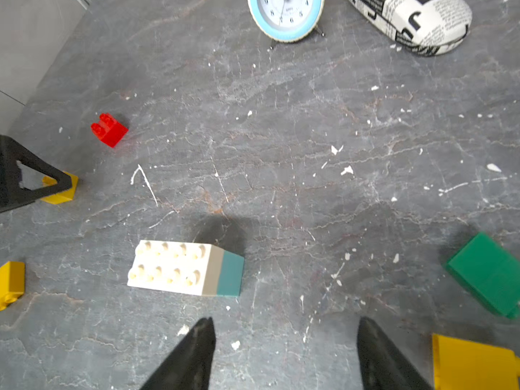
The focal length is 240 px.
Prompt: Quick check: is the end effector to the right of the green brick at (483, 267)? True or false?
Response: False

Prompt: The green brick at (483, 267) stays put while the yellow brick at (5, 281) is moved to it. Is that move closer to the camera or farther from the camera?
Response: closer

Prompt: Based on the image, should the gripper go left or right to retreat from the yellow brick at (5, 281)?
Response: right

